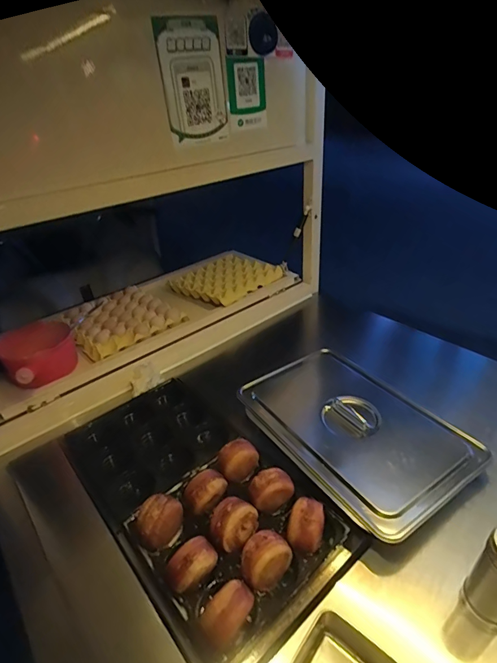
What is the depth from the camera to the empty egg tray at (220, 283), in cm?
134.1
